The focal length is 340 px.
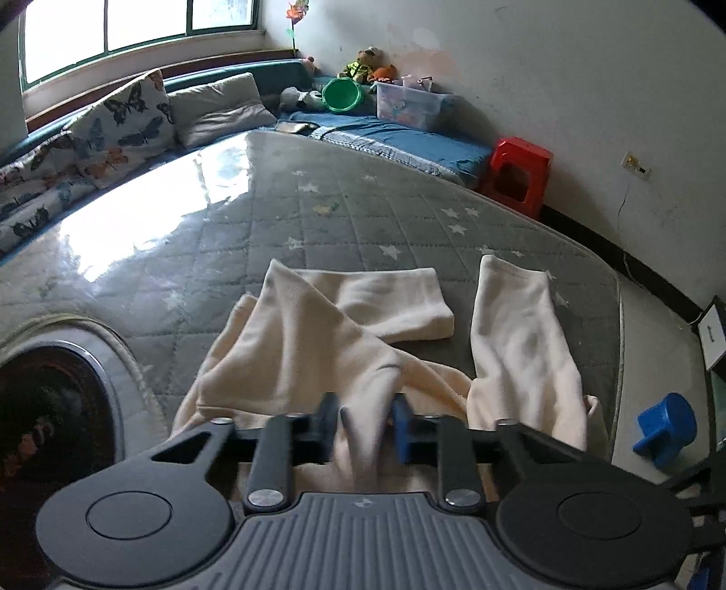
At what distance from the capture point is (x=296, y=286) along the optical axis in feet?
0.716

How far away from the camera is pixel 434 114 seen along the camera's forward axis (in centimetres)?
159.2

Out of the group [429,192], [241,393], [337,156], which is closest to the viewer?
[241,393]

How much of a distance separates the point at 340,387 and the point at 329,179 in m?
0.332

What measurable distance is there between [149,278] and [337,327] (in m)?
0.200

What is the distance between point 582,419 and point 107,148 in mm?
1843

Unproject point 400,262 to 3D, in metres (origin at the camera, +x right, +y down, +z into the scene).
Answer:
(0.034, -0.054, 0.313)

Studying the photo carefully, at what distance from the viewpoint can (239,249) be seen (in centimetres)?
30.6

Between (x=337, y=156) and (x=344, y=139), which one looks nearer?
(x=337, y=156)

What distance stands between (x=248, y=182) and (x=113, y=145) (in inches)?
55.18

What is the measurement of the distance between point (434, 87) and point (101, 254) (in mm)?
2059

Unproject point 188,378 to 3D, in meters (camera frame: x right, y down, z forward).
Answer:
(-0.120, 0.039, 0.207)

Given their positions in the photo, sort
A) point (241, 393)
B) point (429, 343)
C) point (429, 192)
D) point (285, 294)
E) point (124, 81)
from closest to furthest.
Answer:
point (241, 393), point (285, 294), point (429, 343), point (429, 192), point (124, 81)

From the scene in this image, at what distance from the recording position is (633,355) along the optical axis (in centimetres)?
121.2

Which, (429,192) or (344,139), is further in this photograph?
(344,139)

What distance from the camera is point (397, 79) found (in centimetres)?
177.8

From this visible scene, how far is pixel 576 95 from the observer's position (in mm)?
1226

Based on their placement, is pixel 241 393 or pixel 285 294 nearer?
pixel 241 393

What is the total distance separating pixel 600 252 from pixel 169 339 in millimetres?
2138

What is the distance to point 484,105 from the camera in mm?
1594

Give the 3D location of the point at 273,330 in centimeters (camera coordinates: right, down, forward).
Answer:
(-5.5, 0.6, 20.0)

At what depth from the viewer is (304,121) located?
5.156 feet

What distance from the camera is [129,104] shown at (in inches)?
42.68
